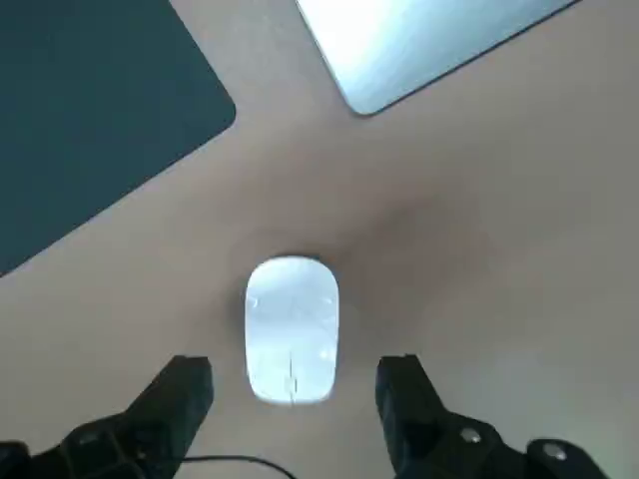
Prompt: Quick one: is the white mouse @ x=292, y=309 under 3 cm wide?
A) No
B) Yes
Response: A

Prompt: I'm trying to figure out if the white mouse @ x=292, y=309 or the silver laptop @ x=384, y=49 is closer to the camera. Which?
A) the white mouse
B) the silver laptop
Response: B

